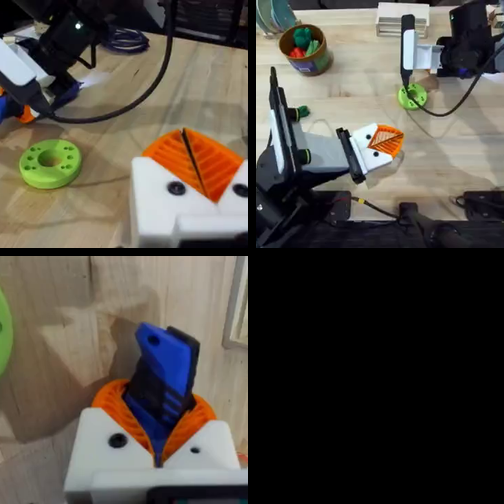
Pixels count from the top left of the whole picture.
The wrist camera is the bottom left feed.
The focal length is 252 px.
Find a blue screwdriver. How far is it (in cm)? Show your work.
Position in the image: (163, 380)
Edges: (125, 388), (194, 402)
Size in pixels = √((194 − 125)² + (402 − 388)²) = 70 px
Physical size ≈ 5.0 cm
Depth = focal length × physical size ÷ size in pixels = 252 × 5.0 ÷ 70 = 18.0 cm
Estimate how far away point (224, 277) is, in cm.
24.4
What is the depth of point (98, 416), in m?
0.15
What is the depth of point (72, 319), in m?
0.16
